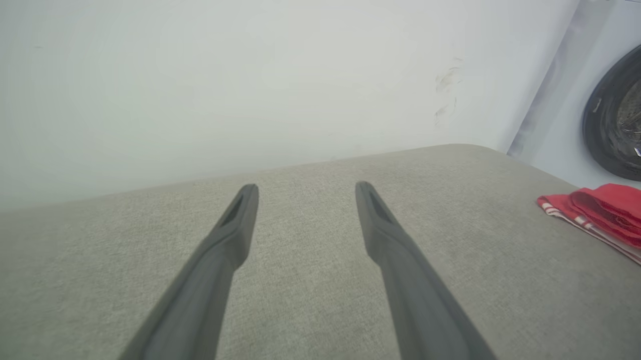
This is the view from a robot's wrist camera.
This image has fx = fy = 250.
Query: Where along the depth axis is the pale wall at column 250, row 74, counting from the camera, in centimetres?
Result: Roughly 46.4 cm.
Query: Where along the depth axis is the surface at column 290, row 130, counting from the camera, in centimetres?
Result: Roughly 55.3 cm.
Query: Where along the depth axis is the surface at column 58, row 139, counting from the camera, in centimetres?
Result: Roughly 38.6 cm.
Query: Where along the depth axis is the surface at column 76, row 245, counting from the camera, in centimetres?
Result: Roughly 22.1 cm.
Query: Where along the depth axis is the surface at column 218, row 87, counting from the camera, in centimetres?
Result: Roughly 45.2 cm.
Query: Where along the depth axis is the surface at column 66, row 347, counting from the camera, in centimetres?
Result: Roughly 14.4 cm.
